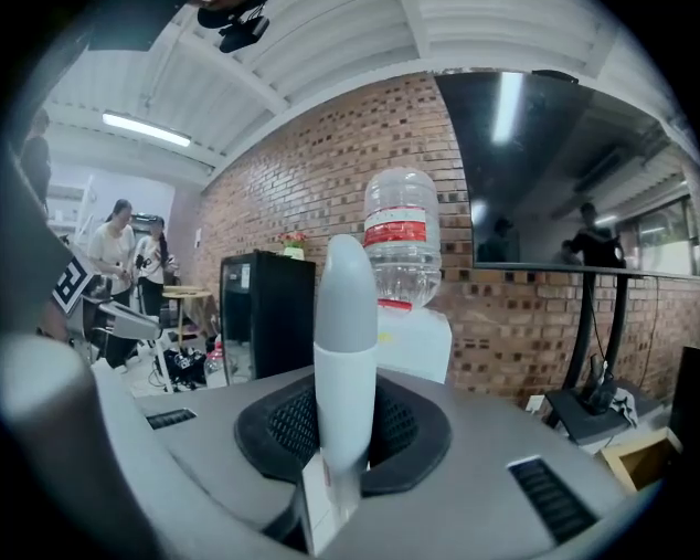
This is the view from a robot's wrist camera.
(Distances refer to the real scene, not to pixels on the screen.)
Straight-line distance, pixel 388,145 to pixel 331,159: 15.6 inches.
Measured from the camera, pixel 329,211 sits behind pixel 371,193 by 18.8 inches.
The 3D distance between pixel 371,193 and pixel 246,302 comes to 26.7 inches.
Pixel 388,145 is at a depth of 32.6 inches.
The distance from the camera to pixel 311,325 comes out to 39.6 inches.
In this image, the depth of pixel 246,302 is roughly 26.7 inches.
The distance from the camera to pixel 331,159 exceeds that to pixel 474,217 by 25.9 inches.
